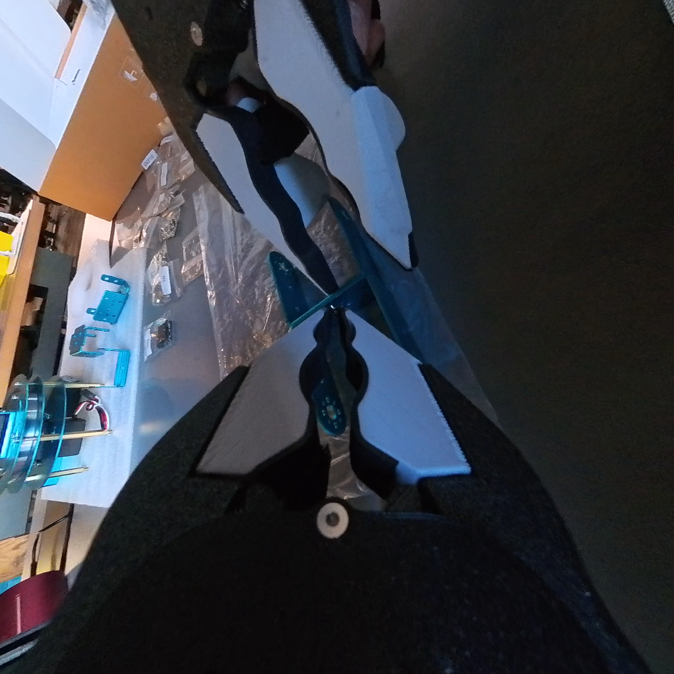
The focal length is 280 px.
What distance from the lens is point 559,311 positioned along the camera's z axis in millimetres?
116

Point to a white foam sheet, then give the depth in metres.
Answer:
(121, 449), 0.305 metres

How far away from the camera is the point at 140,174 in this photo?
427 mm

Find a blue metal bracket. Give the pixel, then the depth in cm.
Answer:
[330,406], 15.5 cm

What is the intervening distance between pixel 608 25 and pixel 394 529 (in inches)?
8.37

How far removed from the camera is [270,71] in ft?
0.323

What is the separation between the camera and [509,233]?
0.131 m

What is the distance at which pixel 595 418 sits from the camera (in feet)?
0.343

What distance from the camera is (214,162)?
0.452 feet

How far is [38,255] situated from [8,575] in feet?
6.420

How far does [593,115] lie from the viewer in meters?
0.120

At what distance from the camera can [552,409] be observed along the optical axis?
0.367ft

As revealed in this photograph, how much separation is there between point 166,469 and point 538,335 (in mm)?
138

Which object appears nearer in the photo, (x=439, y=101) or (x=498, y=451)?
(x=498, y=451)

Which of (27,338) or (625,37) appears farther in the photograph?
(27,338)

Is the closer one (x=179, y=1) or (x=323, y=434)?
(x=179, y=1)

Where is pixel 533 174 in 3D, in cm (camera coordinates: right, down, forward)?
(9.0, -7.4, 12.9)

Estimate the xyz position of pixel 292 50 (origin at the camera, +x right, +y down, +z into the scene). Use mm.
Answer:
(-14, -92, 91)

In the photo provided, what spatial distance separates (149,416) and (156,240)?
211 mm

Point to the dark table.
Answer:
(547, 255)
